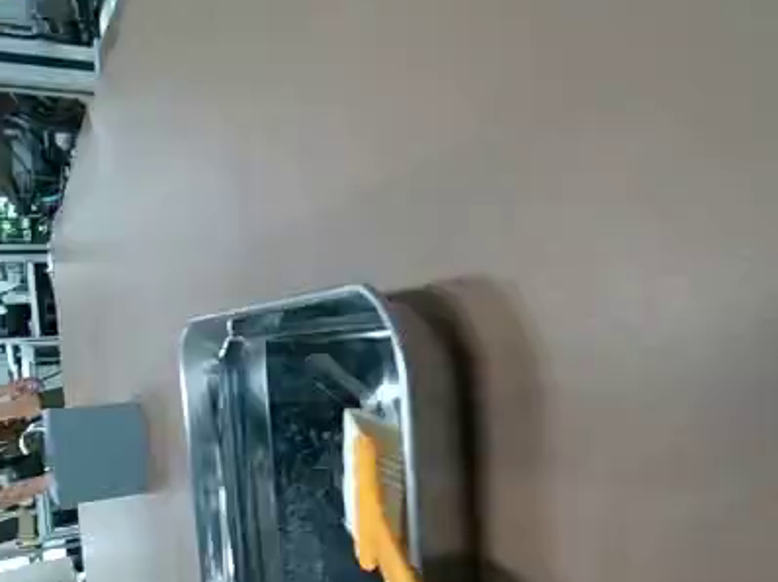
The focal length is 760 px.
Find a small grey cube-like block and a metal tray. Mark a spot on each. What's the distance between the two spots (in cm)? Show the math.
Small grey cube-like block: at (96, 442), depth ≈ 70.7 cm
Metal tray: at (270, 372), depth ≈ 34.8 cm
Gap in the image plane ≈ 25.0 cm
Depth gap = 70.7 - 34.8 = 35.9 cm
Distance = √(gap in the image plane² + depth gap²) = √(25.0² + 35.9²) = 43.7 cm
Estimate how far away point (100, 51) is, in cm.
73.8
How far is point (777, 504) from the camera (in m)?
0.12
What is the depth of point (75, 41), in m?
0.75
